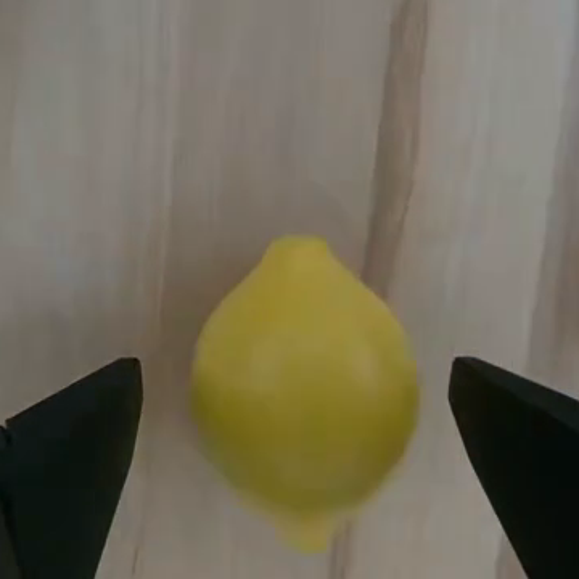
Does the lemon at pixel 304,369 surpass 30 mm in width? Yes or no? Yes
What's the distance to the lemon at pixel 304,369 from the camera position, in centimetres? Estimated at 8.4 cm.
